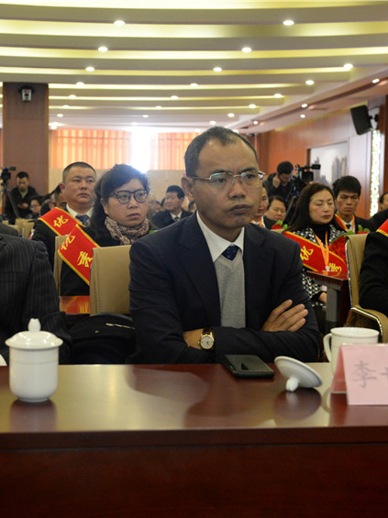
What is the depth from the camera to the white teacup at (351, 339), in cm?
164.0
